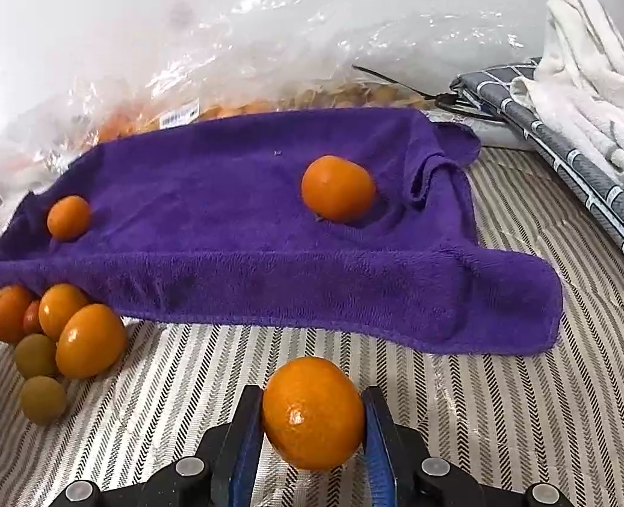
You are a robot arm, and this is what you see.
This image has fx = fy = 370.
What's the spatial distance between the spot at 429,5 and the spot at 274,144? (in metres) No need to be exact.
0.24 metres
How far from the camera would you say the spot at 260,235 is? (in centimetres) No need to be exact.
22 centimetres
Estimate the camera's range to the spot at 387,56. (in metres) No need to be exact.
0.33 metres
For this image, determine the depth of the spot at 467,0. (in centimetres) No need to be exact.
30 centimetres
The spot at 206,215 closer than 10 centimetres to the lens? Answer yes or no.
no
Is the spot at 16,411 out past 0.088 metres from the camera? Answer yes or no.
yes
